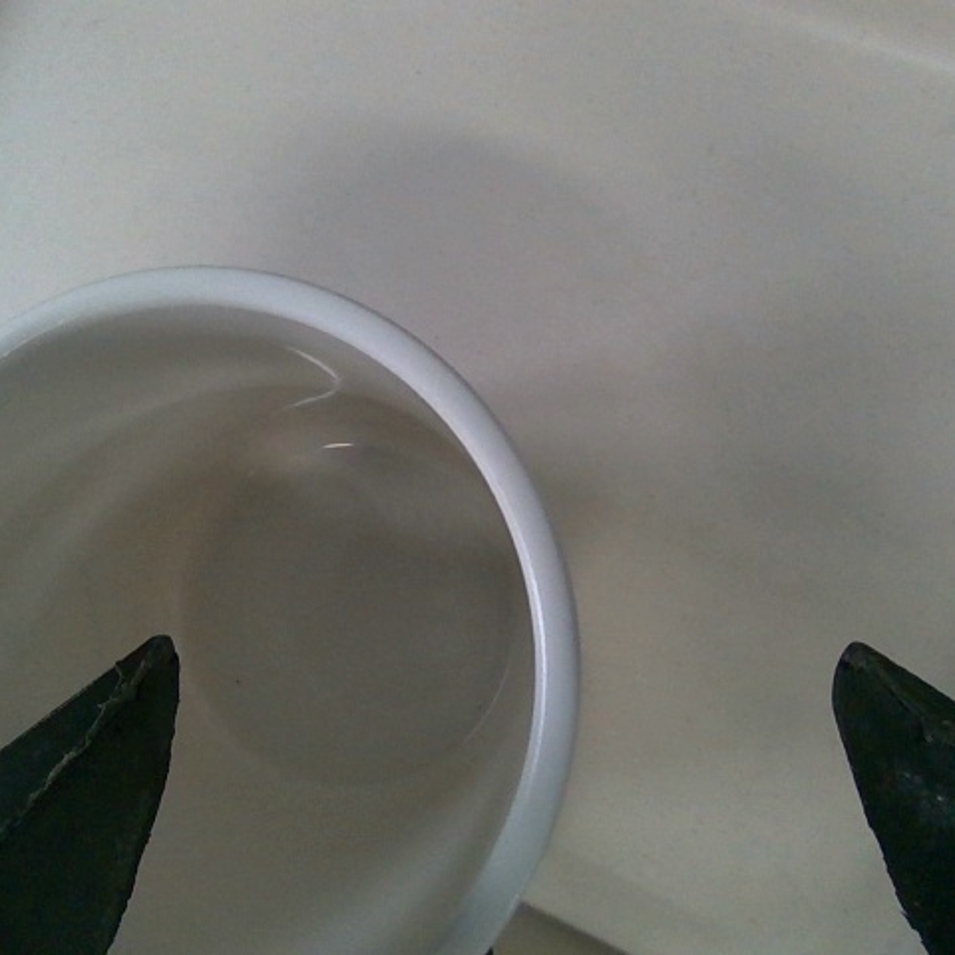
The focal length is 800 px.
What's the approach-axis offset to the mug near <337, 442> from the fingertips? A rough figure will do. 8 cm.
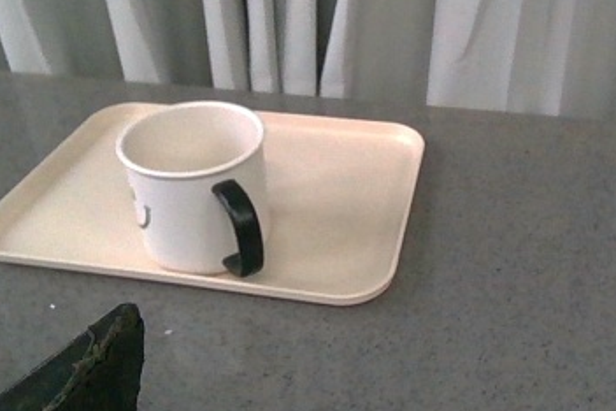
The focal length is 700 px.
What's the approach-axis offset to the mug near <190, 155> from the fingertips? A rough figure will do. 37 cm.
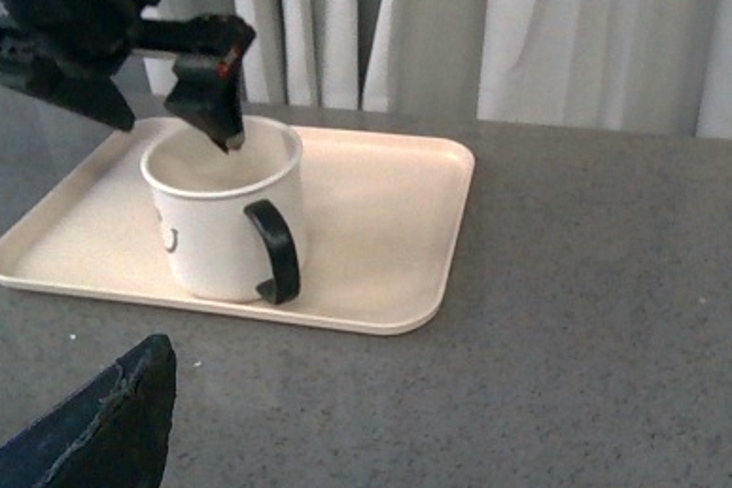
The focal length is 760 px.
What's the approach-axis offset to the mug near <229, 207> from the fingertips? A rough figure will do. 28 cm.
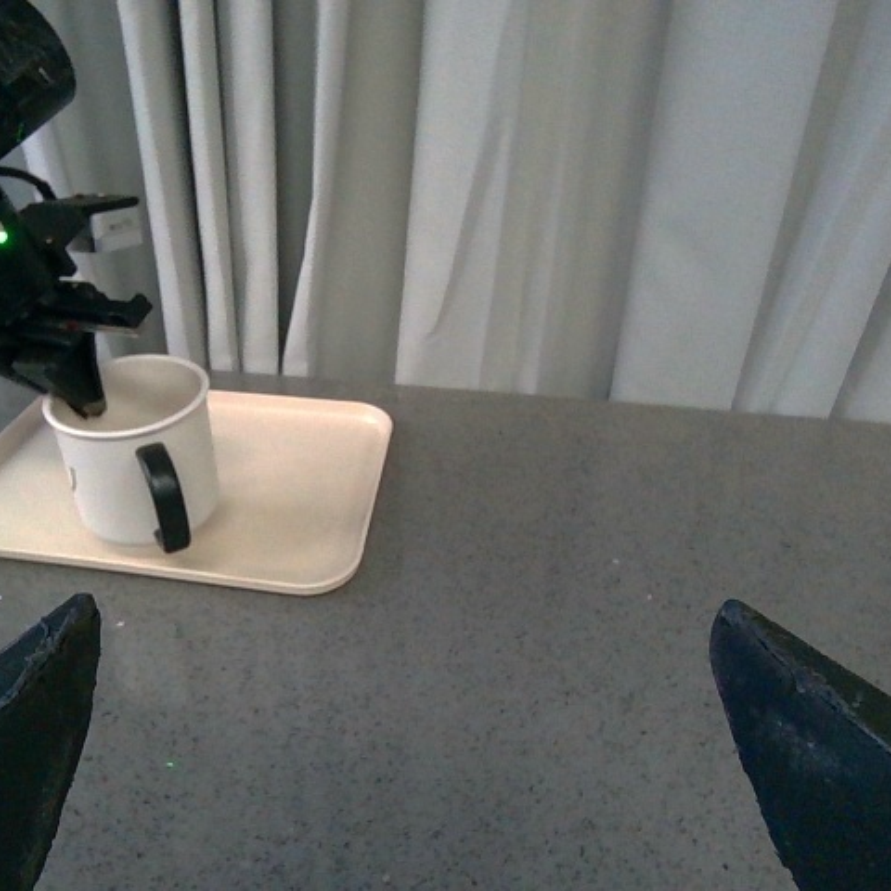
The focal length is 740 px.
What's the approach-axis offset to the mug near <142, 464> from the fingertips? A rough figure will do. 28 cm.
